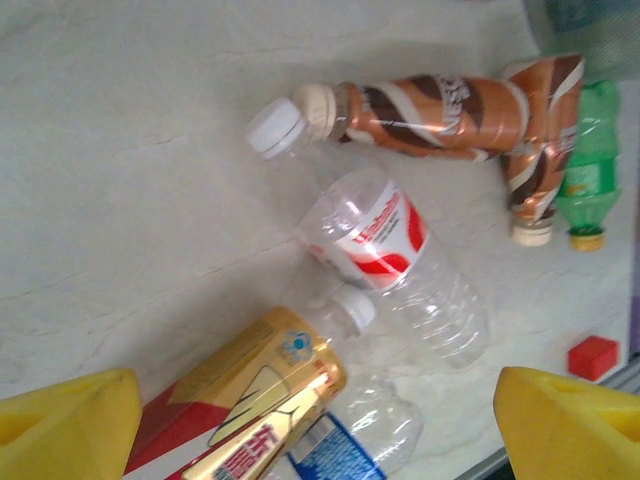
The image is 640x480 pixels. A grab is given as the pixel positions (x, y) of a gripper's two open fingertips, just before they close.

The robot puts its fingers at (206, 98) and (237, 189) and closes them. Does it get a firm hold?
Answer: No

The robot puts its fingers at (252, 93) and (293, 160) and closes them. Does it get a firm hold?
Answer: Yes

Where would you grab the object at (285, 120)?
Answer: [[249, 88], [276, 175]]

